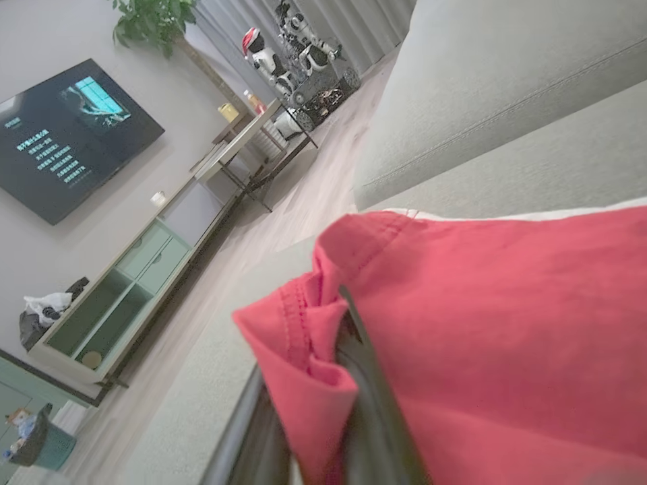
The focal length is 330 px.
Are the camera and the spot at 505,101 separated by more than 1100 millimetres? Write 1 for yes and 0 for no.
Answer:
0
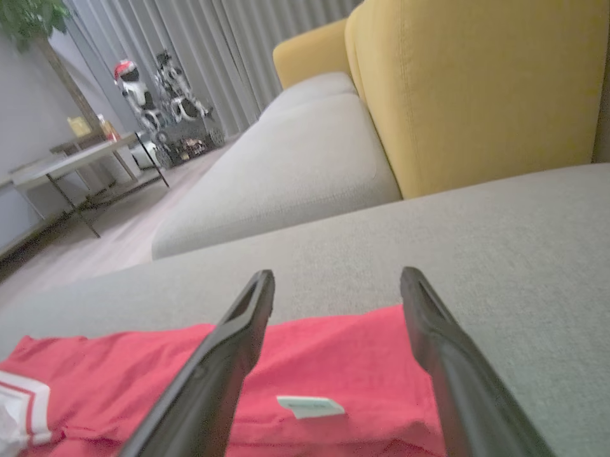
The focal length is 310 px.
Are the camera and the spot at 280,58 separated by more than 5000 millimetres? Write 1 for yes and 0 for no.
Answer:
0
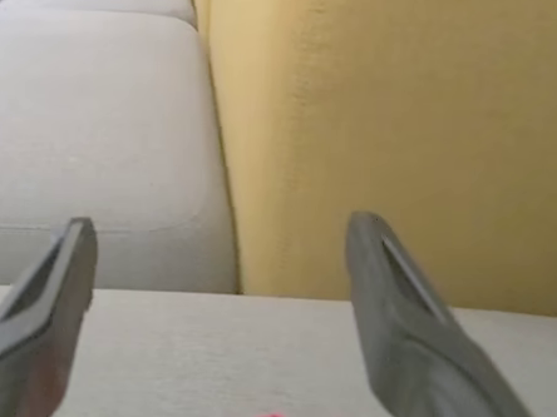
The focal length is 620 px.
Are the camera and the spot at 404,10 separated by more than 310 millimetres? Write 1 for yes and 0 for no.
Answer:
1
